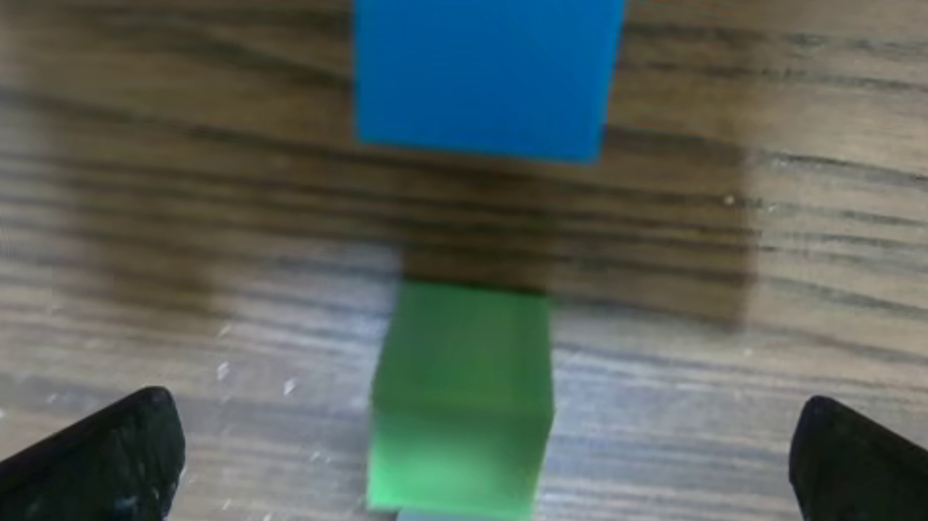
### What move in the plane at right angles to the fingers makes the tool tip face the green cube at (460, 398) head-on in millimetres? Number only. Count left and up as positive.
3, 12

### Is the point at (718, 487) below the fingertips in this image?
yes

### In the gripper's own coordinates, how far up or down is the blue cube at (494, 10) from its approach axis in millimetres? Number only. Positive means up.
64

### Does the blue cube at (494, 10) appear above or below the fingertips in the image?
above

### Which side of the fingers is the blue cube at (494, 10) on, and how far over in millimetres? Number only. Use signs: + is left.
-1

